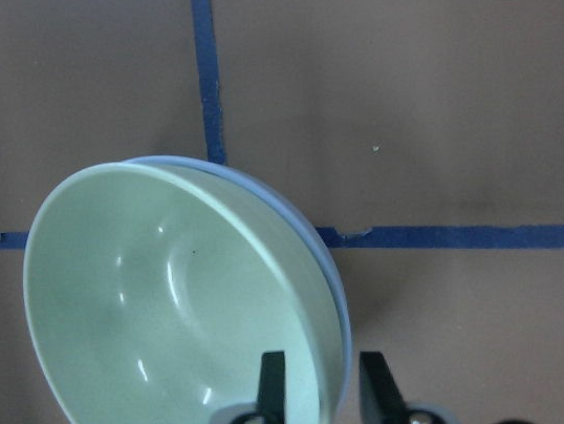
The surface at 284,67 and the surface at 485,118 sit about 3 in from each other.
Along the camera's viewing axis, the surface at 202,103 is 9 in out.
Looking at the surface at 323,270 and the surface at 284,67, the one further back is the surface at 284,67.
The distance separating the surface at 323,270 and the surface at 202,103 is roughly 4 in.
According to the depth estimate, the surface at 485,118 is 8 in from the camera.
